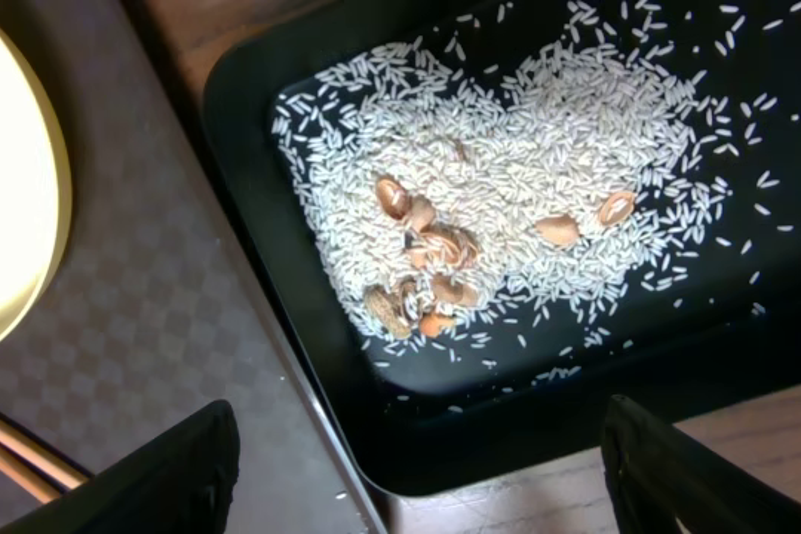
Query: What side-to-side motion aligns the claw with the black tray at pixel (714, 356)? Reply in plain English.
Result: 132 millimetres right.
